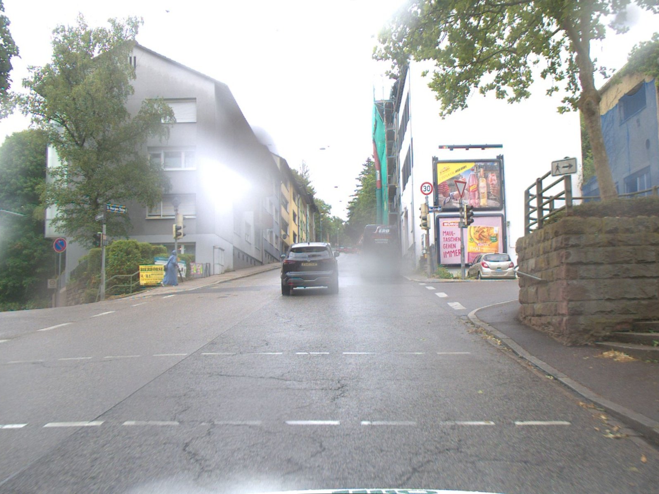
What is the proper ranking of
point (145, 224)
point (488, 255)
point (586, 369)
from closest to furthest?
point (586, 369), point (488, 255), point (145, 224)

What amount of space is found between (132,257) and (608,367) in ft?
85.2

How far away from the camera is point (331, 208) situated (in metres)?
20.3

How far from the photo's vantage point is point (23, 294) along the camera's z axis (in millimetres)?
58715

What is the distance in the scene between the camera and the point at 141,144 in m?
36.2

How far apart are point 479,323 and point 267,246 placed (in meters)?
52.2

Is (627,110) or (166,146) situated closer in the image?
(627,110)

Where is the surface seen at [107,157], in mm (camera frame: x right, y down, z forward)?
(-12836, -4921, 38826)

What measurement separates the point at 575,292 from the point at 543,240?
5.11 feet

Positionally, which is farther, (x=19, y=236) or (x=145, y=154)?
(x=19, y=236)

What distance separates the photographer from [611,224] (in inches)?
395

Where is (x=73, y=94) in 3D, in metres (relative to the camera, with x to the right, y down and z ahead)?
(-12.57, -7.12, 33.04)

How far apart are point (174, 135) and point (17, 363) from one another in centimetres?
3200

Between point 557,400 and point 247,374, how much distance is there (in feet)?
12.0

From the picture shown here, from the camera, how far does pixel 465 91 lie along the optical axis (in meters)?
15.7

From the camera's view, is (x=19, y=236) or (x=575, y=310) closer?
(x=575, y=310)

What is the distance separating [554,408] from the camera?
6344 mm

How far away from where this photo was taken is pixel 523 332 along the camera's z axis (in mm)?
11364

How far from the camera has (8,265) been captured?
57.1 m

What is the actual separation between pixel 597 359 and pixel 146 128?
32218mm

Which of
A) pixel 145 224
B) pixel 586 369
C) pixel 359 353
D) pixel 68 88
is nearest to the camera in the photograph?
pixel 586 369

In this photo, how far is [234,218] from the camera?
4629 cm

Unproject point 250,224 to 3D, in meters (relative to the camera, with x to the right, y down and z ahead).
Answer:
(-6.35, -1.74, 53.81)
